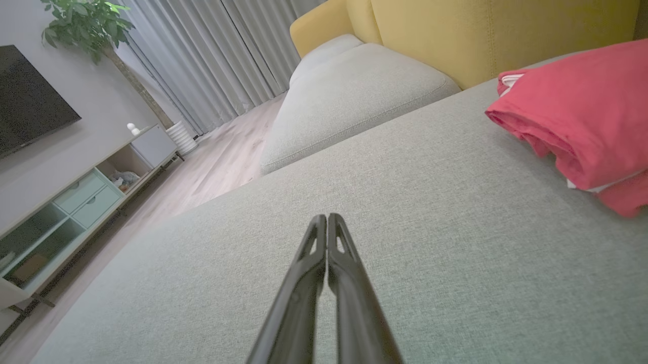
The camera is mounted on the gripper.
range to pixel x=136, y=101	2.94 m.
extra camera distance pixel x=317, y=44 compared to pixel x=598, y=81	2.40 m.
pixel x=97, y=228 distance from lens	1.84 m.
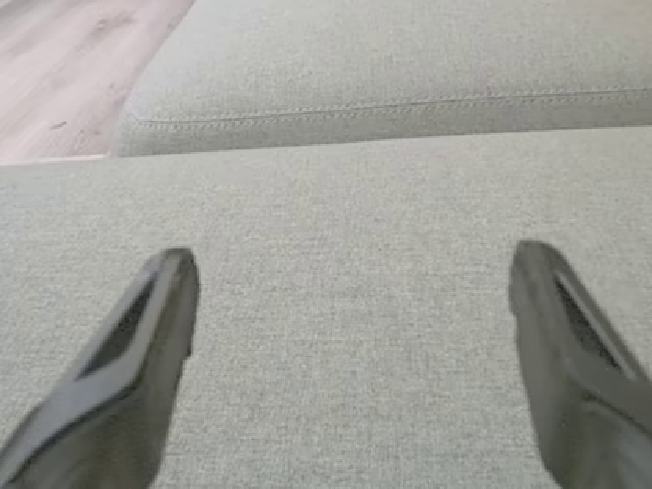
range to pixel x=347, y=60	0.68 m.
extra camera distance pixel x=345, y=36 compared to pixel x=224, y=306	0.36 m.
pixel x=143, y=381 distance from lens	0.09 m.
